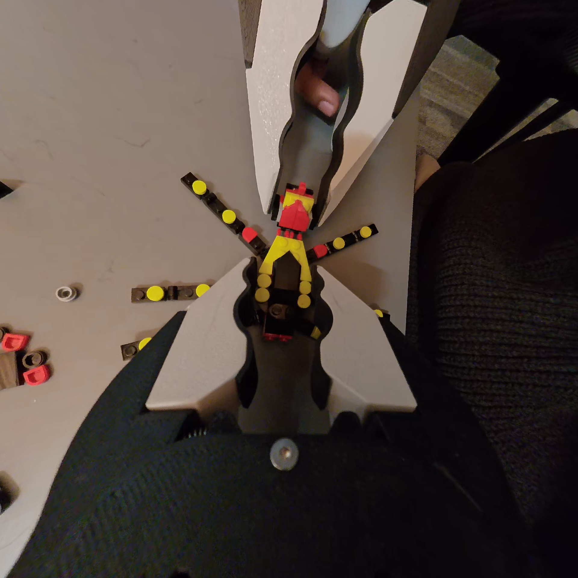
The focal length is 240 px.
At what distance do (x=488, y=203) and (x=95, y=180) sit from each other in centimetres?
25.1

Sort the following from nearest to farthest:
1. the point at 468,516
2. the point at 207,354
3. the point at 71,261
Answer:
the point at 468,516
the point at 207,354
the point at 71,261

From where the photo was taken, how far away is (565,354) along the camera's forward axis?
0.369 feet

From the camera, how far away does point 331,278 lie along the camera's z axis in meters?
0.117

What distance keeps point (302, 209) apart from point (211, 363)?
94 millimetres

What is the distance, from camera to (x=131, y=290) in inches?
5.14

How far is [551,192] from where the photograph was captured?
0.516 ft

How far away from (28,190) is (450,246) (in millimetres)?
249

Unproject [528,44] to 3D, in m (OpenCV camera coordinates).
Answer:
(0.199, -0.204, 0.202)

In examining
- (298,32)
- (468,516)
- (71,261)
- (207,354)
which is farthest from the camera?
(71,261)

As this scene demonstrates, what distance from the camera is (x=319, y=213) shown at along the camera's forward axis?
0.142m

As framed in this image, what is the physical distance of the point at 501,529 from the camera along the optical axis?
44 millimetres

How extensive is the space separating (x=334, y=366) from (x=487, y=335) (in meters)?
0.106

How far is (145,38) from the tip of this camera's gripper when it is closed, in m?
0.184

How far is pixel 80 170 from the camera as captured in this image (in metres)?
0.138

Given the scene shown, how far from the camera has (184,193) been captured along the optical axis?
0.151 metres

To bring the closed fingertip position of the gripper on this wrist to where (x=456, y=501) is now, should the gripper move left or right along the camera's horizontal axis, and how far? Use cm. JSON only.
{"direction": "right", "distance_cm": 3.0}

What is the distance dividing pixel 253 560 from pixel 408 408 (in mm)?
46

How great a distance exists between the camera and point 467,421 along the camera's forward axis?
0.197 feet

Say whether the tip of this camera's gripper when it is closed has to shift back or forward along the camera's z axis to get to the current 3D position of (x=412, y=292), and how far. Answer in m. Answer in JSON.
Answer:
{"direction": "forward", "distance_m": 0.030}

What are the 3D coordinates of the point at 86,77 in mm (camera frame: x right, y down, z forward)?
(-124, -129, 149)

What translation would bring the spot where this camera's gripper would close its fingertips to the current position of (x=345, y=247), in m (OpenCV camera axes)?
(0.040, -0.015, 0.019)

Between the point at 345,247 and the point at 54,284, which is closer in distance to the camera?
the point at 54,284

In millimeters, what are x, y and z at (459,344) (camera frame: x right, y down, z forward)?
(95, 31, 136)

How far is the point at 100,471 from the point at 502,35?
14.28 inches

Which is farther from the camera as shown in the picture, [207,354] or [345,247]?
[345,247]

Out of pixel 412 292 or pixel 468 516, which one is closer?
pixel 468 516
